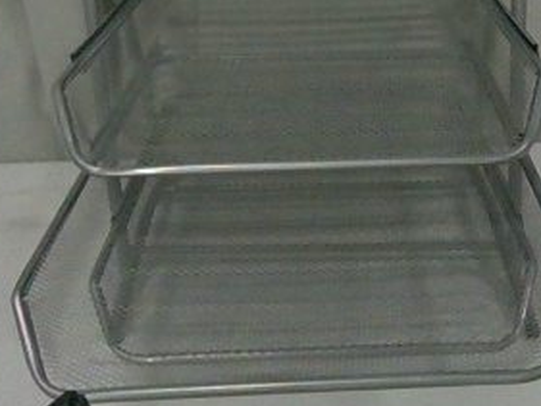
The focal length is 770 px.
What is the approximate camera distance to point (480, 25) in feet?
1.971

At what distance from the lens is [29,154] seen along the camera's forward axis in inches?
29.52

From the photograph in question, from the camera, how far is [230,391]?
33.6cm

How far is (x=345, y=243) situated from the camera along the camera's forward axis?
603 millimetres

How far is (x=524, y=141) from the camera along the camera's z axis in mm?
383

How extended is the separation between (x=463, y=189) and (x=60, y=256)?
0.389 metres

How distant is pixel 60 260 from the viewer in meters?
0.389

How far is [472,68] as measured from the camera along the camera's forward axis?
61.2 cm

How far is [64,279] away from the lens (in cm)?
38.8

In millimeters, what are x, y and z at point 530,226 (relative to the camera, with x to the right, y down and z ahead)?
(141, 13, 409)

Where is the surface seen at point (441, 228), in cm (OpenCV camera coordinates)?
(13.9, 2.0, 61.5)

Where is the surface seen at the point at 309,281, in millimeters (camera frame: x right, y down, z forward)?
(29, 58, 565)

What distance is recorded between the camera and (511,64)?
475 millimetres
